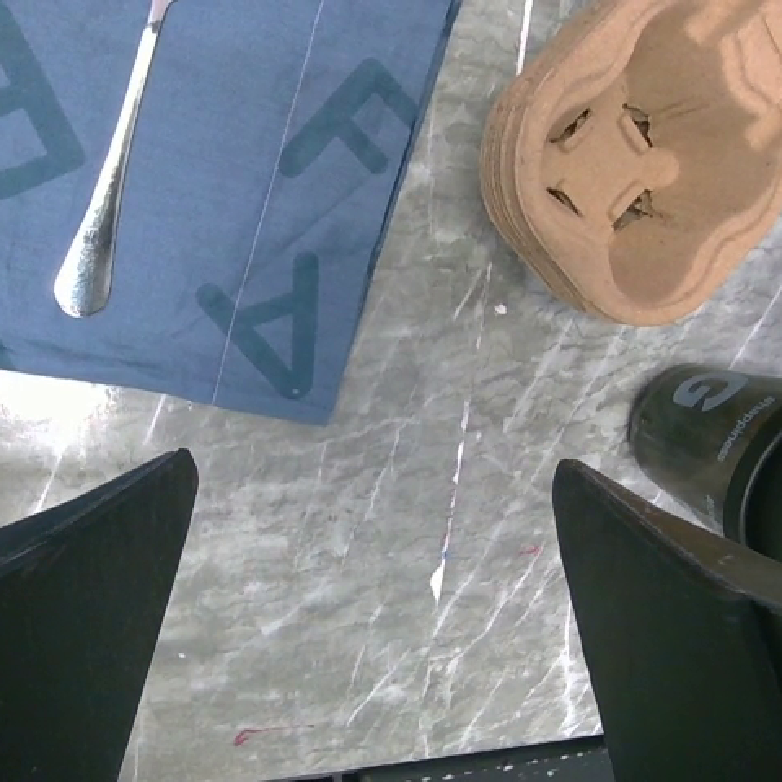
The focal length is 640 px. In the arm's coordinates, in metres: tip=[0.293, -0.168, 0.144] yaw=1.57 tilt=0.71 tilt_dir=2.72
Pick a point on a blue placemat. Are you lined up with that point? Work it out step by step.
Blue placemat: pixel (281, 113)
Spot straight below the gripper: (286, 366)
Error right in the picture ≈ 0.001 m
Error up in the picture ≈ 0.098 m
Picture right, in the arm's axes = (cos(yaw), sin(yaw)) = (cos(1.57), sin(1.57)) = (0.001, 1.000)
Picture up, in the arm's axes = (-sin(yaw), cos(yaw)) = (-1.000, 0.001)
Move = error right · picture right + error up · picture up = 0.001 · (0.001, 1.000) + 0.098 · (-1.000, 0.001) = (-0.098, 0.001) m
New position = tip + move = (0.293, -0.168) + (-0.098, 0.001) = (0.195, -0.167) m
Distance to move = √((-0.098)² + 0.001²) = 0.098 m
Lined up (within 0.02 m)? 0.098 ≥ 0.02, so no
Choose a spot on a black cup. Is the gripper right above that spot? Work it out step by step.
Black cup: pixel (751, 448)
Spot straight below the gripper: (286, 366)
Error right in the picture ≈ 0.171 m
Error up in the picture ≈ -0.028 m
Picture right, in the arm's axes = (cos(yaw), sin(yaw)) = (cos(1.57), sin(1.57)) = (0.001, 1.000)
Picture up, in the arm's axes = (-sin(yaw), cos(yaw)) = (-1.000, 0.001)
Move = error right · picture right + error up · picture up = 0.171 · (0.001, 1.000) + (-0.028) · (-1.000, 0.001) = (0.028, 0.171) m
New position = tip + move = (0.293, -0.168) + (0.028, 0.171) = (0.321, 0.003) m
Distance to move = √(0.028² + 0.171²) = 0.173 m
Lined up (within 0.02 m)? 0.173 ≥ 0.02, so no
